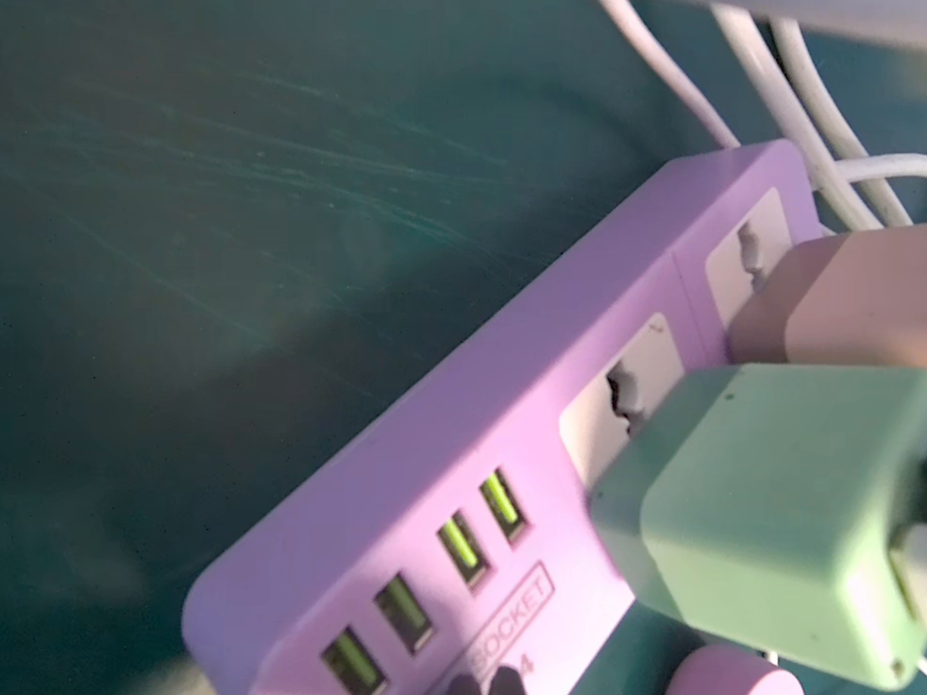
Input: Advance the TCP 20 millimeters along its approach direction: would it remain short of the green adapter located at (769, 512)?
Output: nope
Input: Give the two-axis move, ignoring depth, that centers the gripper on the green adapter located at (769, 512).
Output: right: 42 millimeters, up: 22 millimeters
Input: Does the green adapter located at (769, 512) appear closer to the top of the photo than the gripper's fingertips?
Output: yep
